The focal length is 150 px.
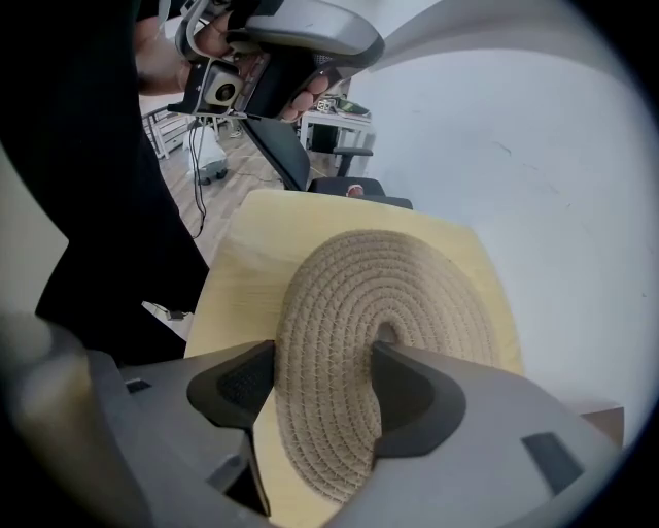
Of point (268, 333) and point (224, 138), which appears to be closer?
point (268, 333)

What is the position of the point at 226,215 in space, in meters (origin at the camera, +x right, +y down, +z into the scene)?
(-0.828, -0.400, 1.076)

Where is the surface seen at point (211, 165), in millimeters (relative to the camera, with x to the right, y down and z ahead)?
(-1024, -863, 1017)

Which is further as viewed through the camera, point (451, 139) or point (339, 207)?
point (451, 139)

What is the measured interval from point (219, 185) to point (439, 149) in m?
1.741

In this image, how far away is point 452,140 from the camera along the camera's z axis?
39.0 cm

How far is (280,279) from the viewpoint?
0.201 meters

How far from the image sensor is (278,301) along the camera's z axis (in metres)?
0.186

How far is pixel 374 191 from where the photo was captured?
803 millimetres

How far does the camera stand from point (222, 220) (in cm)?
104.6

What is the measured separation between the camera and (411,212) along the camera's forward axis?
1.077 ft

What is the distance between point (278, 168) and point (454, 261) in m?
0.539

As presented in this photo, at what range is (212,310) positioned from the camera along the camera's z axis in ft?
0.540

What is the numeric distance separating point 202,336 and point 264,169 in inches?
70.91

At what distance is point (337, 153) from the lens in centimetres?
71.8

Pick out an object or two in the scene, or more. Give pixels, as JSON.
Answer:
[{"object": "lid", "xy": [381, 295]}]

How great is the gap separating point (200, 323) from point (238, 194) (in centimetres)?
143.2

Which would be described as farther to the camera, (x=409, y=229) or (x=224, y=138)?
(x=224, y=138)
